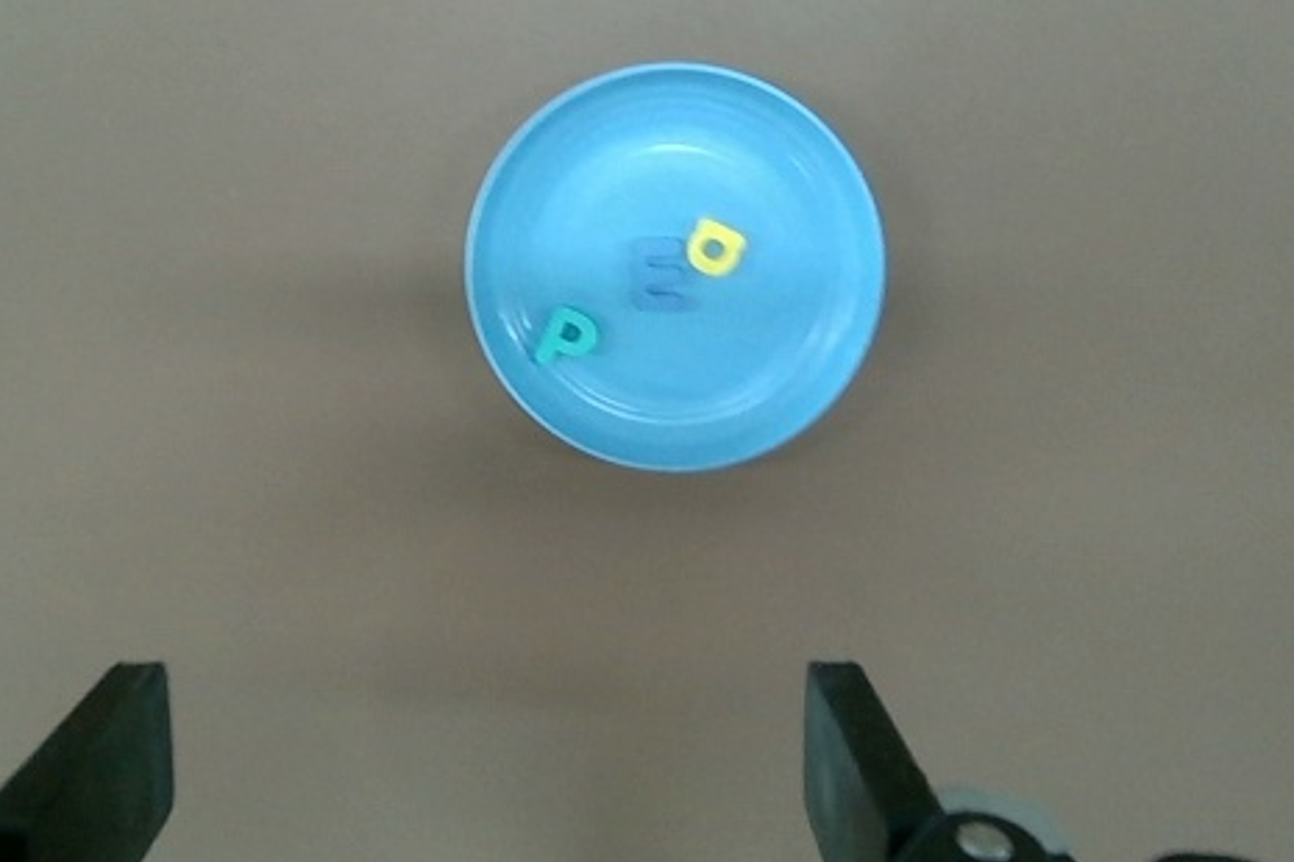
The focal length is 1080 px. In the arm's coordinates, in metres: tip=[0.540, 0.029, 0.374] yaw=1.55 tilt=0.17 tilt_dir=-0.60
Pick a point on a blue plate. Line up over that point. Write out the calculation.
Blue plate: pixel (677, 246)
Going straight down, the gripper lands at: (607, 234)
Error right in the picture ≈ 0.033 m
Error up in the picture ≈ -0.005 m
Picture right, in the arm's axes = (cos(yaw), sin(yaw)) = (cos(1.55), sin(1.55)) = (0.021, 1.000)
Picture up, in the arm's axes = (-sin(yaw), cos(yaw)) = (-1.000, 0.021)
Move = error right × picture right + error up × picture up = 0.033 × (0.021, 1.000) + (-0.005) × (-1.000, 0.021) = (0.006, 0.033) m
New position = tip + move = (0.540, 0.029) + (0.006, 0.033) = (0.546, 0.062) m
Length of the move = √(0.006² + 0.033²) = 0.034 m
Lined up already (within 0.02 m)? 0.034 ≥ 0.02, so no
